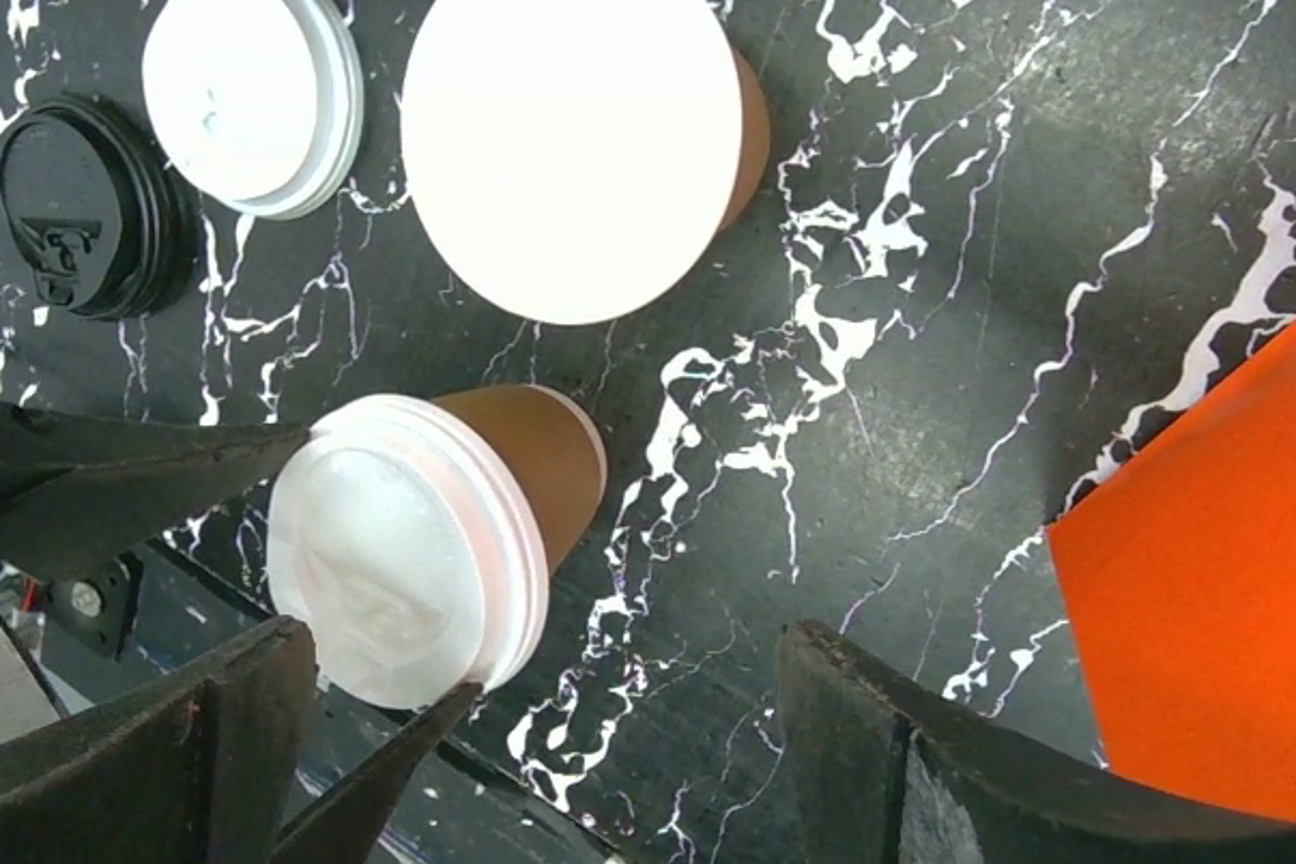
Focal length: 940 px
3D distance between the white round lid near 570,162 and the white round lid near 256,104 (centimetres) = 17.8
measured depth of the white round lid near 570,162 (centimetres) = 22.2
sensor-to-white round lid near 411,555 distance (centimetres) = 24.6
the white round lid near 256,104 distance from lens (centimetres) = 33.8
